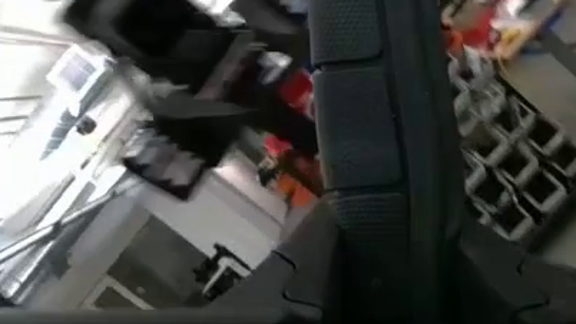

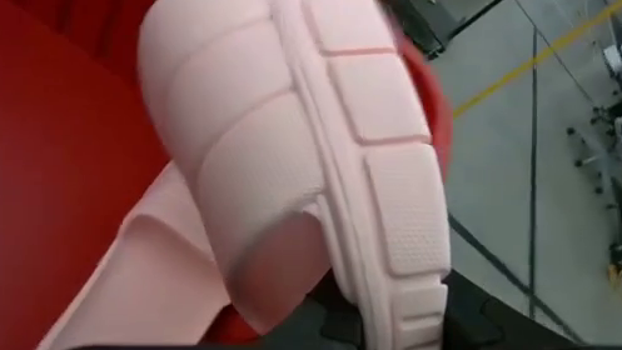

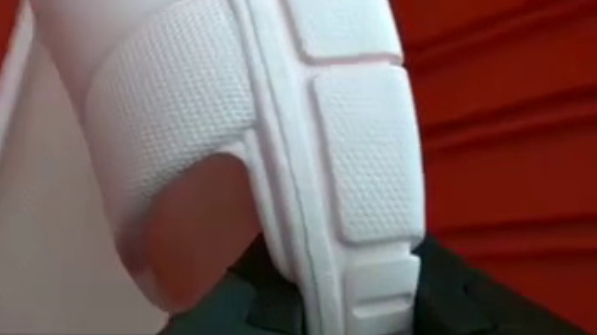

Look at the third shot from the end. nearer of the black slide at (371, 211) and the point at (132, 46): The black slide at (371, 211)
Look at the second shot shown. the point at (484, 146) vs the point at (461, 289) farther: The point at (484, 146)
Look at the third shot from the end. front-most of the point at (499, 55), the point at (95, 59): The point at (499, 55)
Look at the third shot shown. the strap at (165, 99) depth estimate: 8.1 cm
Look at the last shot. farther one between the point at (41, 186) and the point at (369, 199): The point at (41, 186)
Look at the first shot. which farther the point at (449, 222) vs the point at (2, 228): The point at (2, 228)
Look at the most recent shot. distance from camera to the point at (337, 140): 7.5 cm
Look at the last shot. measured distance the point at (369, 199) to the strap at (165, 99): 3.3 cm
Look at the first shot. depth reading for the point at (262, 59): 32.0 cm
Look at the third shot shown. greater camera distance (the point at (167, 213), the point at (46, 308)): The point at (46, 308)
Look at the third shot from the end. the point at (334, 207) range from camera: 8.6 cm
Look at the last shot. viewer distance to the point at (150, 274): 10.4 cm
